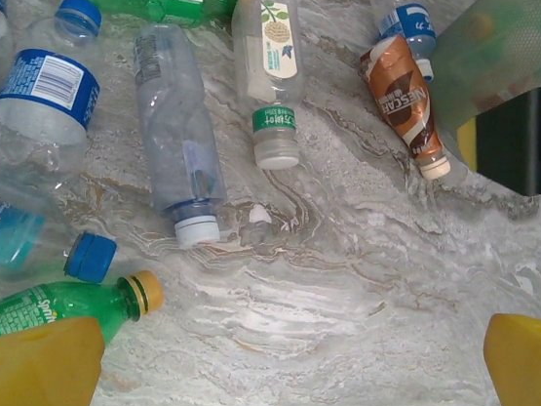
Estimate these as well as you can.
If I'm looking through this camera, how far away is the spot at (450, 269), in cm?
42.5 cm.
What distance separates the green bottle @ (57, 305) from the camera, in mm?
225 mm.
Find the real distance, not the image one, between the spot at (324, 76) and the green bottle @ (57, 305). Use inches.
13.6 in.
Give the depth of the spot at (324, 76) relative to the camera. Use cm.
43.5 cm.
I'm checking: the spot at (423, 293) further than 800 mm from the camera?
No.
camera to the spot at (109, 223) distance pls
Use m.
0.298 m.
